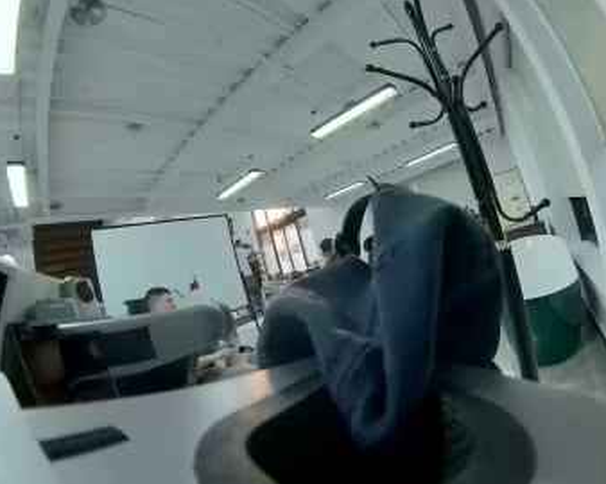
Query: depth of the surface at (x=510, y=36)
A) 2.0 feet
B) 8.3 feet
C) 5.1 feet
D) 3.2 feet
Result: C
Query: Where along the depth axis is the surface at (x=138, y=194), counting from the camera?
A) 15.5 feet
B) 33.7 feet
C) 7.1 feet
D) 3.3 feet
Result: A
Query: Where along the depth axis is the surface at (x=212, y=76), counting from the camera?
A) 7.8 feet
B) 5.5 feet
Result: A
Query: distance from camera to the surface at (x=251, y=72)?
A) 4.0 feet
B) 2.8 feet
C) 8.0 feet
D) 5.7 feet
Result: C
